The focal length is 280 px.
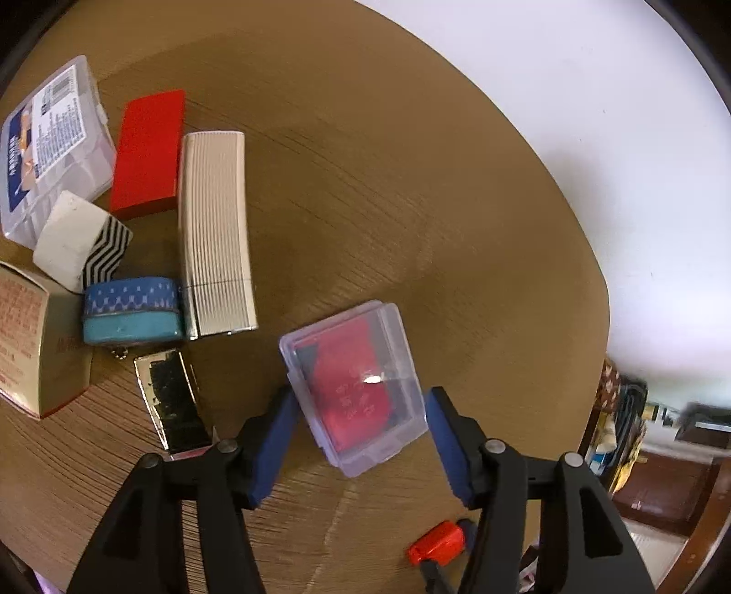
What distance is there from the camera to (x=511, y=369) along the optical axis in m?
0.203

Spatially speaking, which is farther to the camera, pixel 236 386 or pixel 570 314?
pixel 570 314

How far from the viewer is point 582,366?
0.958ft

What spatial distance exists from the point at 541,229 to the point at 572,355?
0.161 meters

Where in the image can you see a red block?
[149, 151]

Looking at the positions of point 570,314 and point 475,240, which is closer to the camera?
point 475,240

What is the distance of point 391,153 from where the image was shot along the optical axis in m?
0.148

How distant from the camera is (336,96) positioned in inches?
5.14

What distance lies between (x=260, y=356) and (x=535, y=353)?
0.229 metres

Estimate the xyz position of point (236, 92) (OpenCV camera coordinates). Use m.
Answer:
(-0.067, -0.118, 0.105)

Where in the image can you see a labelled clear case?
(50, 151)

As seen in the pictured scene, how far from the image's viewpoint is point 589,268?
302mm

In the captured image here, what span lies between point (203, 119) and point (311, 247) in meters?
0.093

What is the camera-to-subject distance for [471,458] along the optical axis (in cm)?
7.3

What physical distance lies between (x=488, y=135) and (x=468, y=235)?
110 mm

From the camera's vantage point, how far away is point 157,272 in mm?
99

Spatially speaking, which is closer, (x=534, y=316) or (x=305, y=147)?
(x=305, y=147)

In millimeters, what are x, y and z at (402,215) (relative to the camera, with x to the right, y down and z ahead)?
(23, -55, 152)

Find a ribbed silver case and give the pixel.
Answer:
[214,233]

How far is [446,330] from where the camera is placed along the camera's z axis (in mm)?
171

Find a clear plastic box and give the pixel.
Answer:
(357, 389)
